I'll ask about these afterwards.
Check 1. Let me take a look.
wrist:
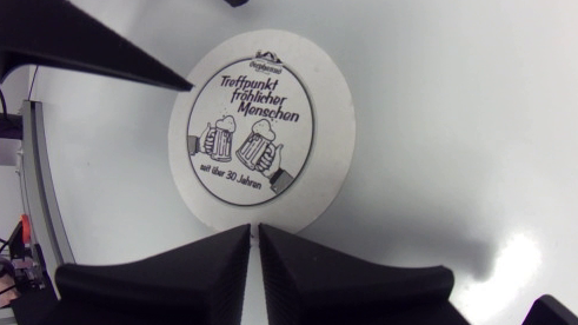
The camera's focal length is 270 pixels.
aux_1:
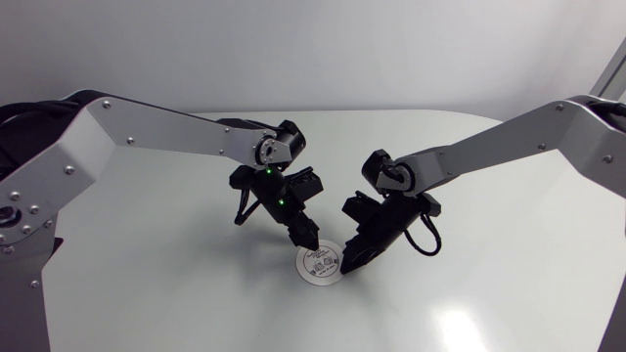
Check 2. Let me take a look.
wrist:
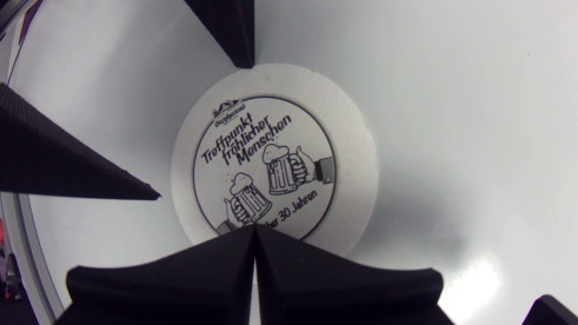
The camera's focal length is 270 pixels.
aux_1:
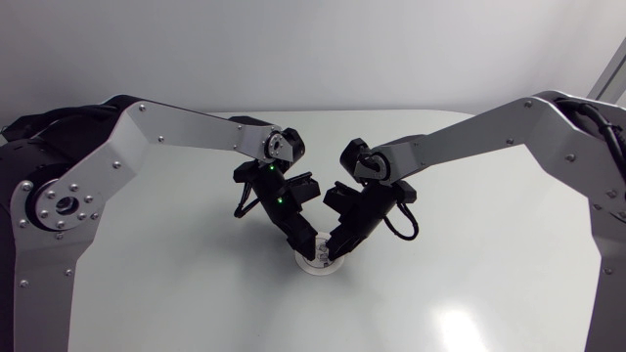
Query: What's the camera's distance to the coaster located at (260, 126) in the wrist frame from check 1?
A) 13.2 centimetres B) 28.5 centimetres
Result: A) 13.2 centimetres
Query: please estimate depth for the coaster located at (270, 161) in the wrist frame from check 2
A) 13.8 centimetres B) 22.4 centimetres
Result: A) 13.8 centimetres
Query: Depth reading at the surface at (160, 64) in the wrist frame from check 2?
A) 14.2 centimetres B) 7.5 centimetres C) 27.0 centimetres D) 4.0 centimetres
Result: A) 14.2 centimetres
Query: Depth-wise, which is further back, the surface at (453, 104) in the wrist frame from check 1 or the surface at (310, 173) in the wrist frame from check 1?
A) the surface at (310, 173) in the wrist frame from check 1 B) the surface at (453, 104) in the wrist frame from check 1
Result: A) the surface at (310, 173) in the wrist frame from check 1
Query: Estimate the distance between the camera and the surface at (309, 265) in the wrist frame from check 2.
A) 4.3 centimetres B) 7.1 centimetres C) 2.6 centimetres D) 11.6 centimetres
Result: B) 7.1 centimetres
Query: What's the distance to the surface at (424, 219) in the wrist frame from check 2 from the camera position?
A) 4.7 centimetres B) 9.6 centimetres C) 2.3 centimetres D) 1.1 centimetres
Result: B) 9.6 centimetres
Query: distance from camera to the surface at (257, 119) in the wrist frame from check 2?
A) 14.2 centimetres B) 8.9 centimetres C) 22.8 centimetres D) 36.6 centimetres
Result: A) 14.2 centimetres
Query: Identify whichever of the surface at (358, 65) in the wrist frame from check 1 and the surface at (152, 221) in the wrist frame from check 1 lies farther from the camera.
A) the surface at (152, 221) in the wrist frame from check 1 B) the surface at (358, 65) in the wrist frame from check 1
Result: A) the surface at (152, 221) in the wrist frame from check 1
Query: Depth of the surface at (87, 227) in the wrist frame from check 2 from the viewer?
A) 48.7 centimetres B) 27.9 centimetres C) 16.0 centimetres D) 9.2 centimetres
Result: C) 16.0 centimetres
